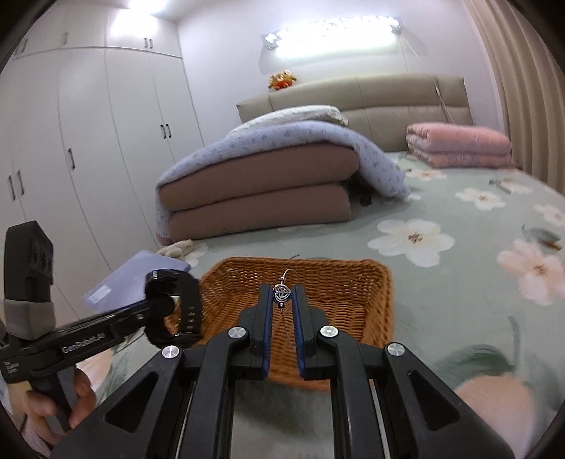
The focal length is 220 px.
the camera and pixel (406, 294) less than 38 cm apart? Yes
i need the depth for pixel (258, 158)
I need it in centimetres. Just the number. 56
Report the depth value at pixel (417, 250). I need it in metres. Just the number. 0.37
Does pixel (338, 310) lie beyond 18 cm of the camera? Yes
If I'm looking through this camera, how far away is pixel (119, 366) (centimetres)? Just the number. 25
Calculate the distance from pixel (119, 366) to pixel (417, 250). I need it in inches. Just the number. 24
